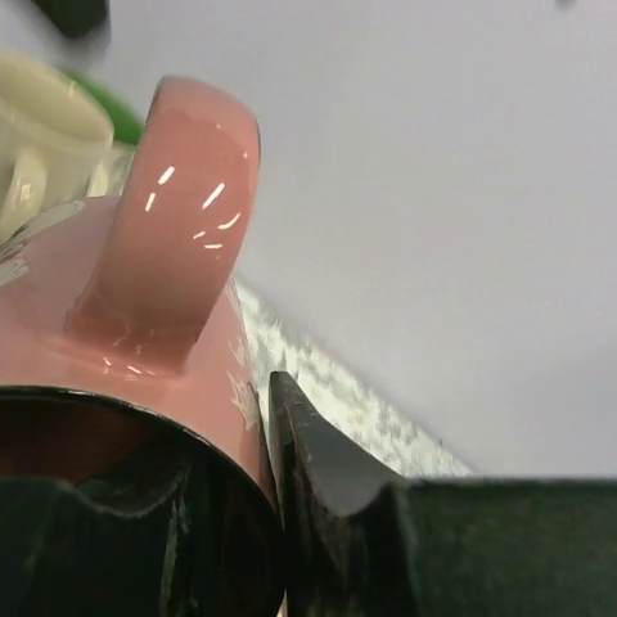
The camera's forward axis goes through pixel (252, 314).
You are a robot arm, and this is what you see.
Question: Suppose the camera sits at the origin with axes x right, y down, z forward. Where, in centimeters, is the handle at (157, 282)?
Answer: -1.4, -0.5, 8.3

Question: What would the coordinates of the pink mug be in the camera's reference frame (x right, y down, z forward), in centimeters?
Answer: -2.7, 0.7, 8.5

